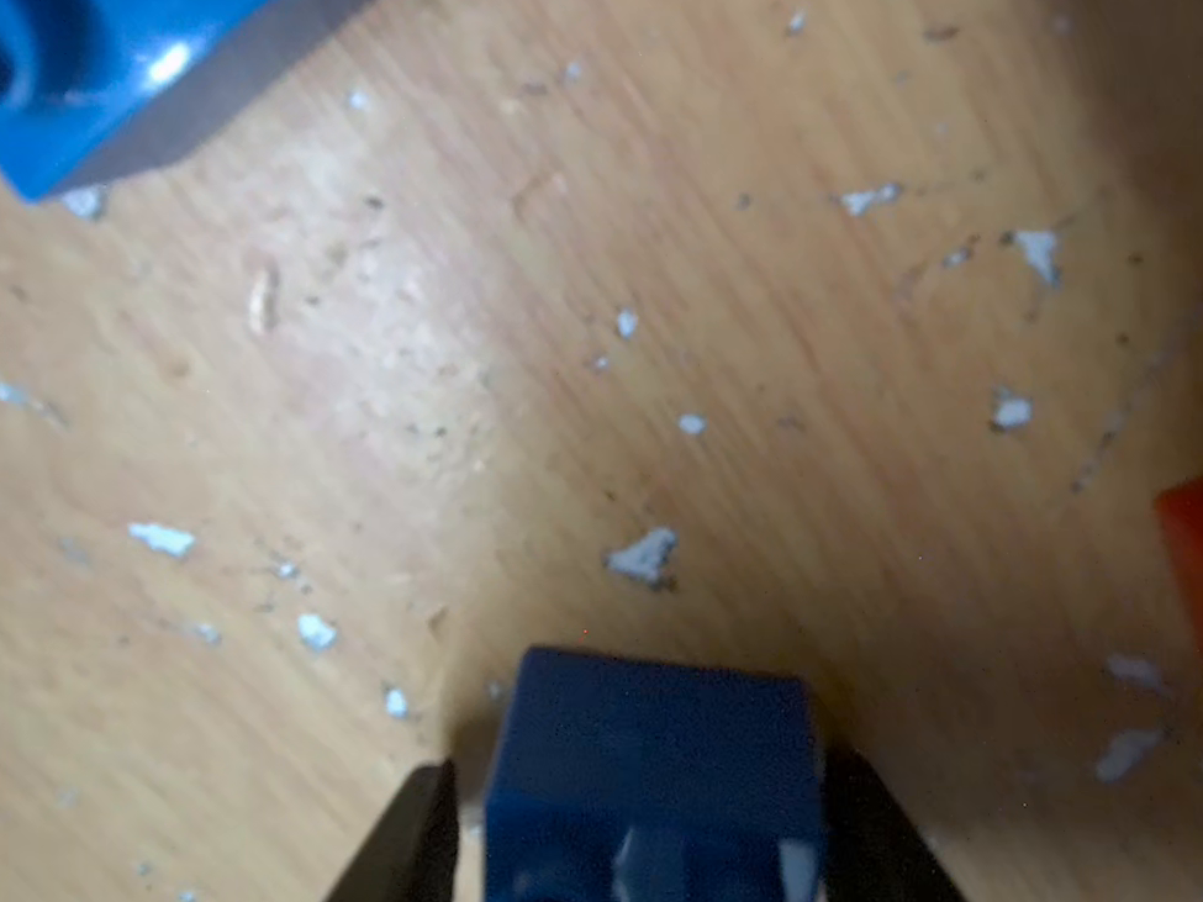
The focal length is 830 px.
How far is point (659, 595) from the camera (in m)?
0.089
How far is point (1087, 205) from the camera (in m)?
0.073
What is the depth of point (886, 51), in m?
0.070
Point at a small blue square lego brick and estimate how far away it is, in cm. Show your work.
Position in the image: (654, 796)
Opposite edges: (486, 864), (821, 869)
Size in the image = sqrt((821 - 486)^2 + (869 - 864)^2) = 335 px
Physical size ≈ 3.1 cm
Distance from the camera = focal length * physical size / size in the image = 830 * 3.1 / 335 = 7.7 cm
